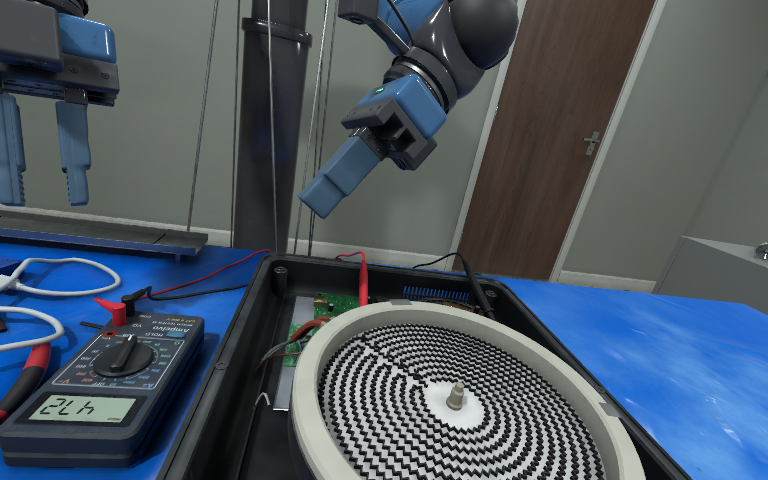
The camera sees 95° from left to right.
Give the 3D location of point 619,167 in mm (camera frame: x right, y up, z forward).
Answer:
(1601, 493, 2413)

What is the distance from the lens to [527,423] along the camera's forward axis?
22.4 centimetres

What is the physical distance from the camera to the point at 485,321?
1.006 feet

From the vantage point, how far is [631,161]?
7.912 feet

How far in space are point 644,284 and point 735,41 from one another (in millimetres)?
1706

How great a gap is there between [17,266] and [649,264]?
342.5cm

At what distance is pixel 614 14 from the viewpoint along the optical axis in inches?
80.79

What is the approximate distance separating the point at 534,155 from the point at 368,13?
226.8 centimetres

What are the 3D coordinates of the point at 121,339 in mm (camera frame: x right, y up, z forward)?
(-202, -76, 273)

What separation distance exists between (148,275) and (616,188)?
2822mm

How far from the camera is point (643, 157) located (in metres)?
2.416

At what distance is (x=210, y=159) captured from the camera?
1978 millimetres

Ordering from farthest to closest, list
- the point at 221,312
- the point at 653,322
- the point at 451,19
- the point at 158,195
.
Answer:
1. the point at 158,195
2. the point at 653,322
3. the point at 221,312
4. the point at 451,19

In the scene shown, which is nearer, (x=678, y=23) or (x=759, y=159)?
(x=678, y=23)

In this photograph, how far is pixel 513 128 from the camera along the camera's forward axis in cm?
219.7

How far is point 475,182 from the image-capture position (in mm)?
2272

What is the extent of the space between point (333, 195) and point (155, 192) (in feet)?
6.892

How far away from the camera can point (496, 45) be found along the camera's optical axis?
31.9cm

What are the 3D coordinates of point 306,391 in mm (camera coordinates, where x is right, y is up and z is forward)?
(-43, -83, 195)

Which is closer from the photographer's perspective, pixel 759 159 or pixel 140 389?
pixel 140 389

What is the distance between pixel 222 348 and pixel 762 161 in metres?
3.340

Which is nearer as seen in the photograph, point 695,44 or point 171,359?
point 171,359

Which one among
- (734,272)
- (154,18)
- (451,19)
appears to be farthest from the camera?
(154,18)
